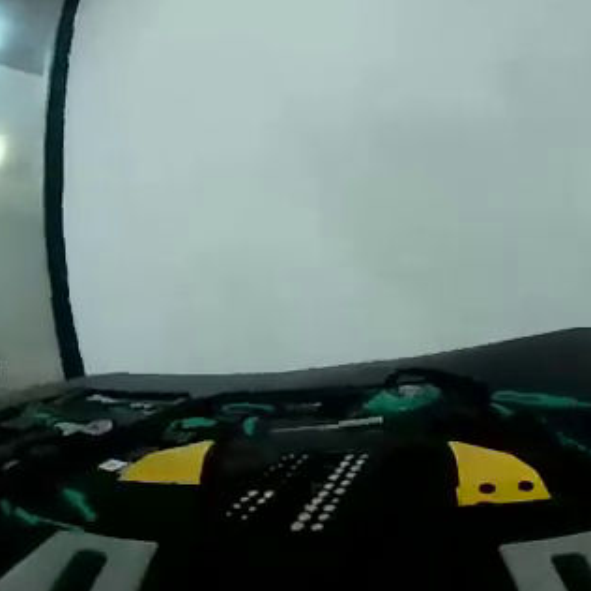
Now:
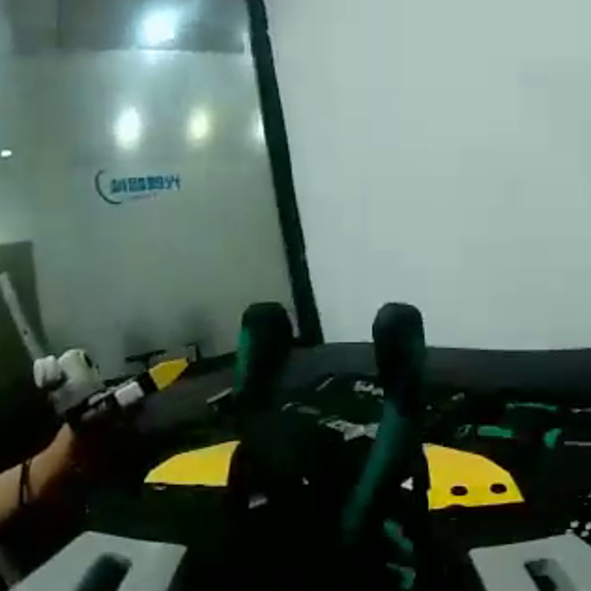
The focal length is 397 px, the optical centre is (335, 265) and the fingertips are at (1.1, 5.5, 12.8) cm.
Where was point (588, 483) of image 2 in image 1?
[274, 459]
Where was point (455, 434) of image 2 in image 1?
[167, 429]
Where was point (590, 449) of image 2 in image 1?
[290, 433]
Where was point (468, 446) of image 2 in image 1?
[179, 437]
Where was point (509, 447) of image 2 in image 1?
[212, 436]
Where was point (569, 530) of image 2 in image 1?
[246, 498]
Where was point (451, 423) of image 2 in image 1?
[165, 420]
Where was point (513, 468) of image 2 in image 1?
[208, 451]
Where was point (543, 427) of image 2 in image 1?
[245, 417]
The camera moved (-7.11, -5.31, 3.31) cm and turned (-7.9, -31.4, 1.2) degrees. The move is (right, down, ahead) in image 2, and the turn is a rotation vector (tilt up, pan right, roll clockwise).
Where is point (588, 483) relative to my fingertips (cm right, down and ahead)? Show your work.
In image 1: (274, 459)
Lens distortion: too large to triangulate
Depth ≈ 18.7 cm
Right of the camera ≈ 16.3 cm
Down from the camera ≈ 14.1 cm
From the fingertips = (right, down, depth) - fingertips = (16.3, 14.1, 18.7) - (1.1, 5.5, 12.8) = (15.2, 8.6, 5.9) cm
Between the fingers? no
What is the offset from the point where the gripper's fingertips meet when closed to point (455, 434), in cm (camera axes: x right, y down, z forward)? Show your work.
In image 1: (167, 429)
Lens distortion: significant, but it mostly cancels in the depth
Corrected for the turn = (167, 429) rotated by (7.9, 31.4, -1.2) degrees = (399, 360)
Parallax in y = 360 - 434 = -74 px
Pixels from centre = 360 - 265 = 95 px
Depth = (focal length × move down - pixels from centre × move ahead) / parallax = (397 × (-5.31) - 95 × 3.31) / (-74) = (-2108.07 - 314.45) / (-74) = -2422.52 / (-74) = 32.7 cm
Right of the camera ≈ 11.0 cm
Down from the camera ≈ 15.5 cm
From the fingertips = (right, down, depth) - fingertips = (11.0, 15.5, 32.7) - (1.1, 5.5, 12.8) = (9.9, 10.0, 19.9) cm
Between the fingers? no
